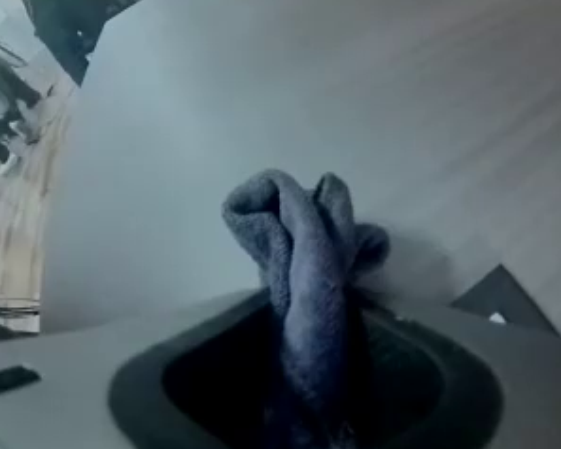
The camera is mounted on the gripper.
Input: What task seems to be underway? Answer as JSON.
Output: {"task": "picking up or handling a cloth"}
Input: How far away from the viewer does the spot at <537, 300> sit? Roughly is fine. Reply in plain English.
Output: That's 110 mm.
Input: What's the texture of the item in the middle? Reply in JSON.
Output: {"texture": "soft and fuzzy"}
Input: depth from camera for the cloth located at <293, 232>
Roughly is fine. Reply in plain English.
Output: The depth is 102 mm.
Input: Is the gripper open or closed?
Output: Closed on the cloth
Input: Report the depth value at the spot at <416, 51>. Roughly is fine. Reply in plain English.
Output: Maybe 190 mm.
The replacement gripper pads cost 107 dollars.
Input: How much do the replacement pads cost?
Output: 107 dollars
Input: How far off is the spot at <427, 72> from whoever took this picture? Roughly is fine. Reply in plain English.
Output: The spot at <427, 72> sits about 180 mm away.
